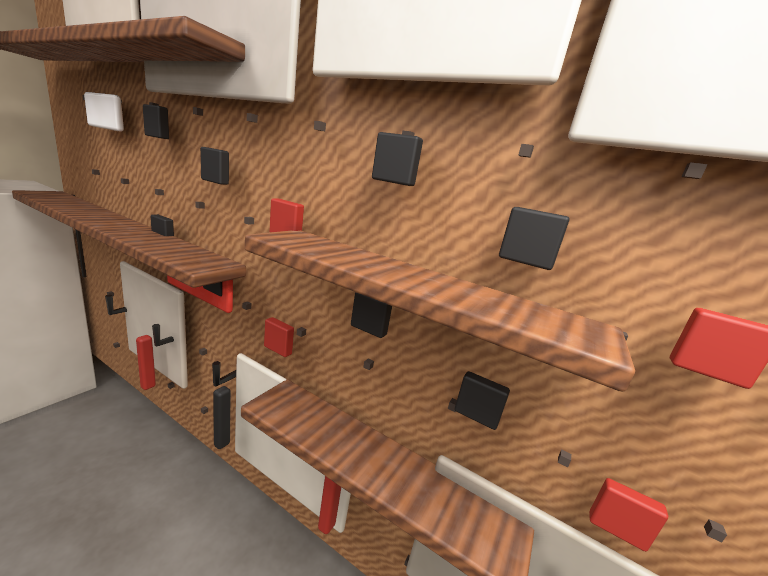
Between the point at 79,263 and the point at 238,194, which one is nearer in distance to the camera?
the point at 238,194

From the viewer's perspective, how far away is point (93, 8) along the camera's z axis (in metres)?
1.40

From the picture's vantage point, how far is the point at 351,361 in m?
1.22

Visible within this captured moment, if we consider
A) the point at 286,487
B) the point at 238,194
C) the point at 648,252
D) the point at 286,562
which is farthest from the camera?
the point at 286,562

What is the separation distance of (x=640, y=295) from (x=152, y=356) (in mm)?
2011

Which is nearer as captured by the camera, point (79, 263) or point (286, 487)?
point (286, 487)

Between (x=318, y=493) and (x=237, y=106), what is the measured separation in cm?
152.8

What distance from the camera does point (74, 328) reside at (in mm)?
2303

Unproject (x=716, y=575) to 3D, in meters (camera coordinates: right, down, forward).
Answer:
(0.785, 0.679, 0.785)

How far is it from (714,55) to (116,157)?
229.5cm

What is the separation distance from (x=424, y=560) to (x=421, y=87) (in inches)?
58.06

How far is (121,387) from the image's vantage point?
2.59 metres

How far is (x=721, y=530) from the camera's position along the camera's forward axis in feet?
2.32

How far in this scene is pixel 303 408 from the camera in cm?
117.9

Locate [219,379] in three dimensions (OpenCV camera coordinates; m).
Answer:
(-0.695, 0.386, 1.404)

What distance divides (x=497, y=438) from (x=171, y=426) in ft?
7.60

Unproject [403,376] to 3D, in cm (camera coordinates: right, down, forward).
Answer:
(6.5, 29.7, 111.5)

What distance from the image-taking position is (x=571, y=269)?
799 mm

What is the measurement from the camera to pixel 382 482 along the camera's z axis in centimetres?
95.3

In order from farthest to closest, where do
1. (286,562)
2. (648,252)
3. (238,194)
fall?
(286,562) → (238,194) → (648,252)

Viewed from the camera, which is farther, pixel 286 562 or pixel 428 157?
pixel 286 562

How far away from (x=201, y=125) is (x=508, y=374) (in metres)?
1.48

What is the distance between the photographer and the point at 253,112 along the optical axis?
119.7 cm
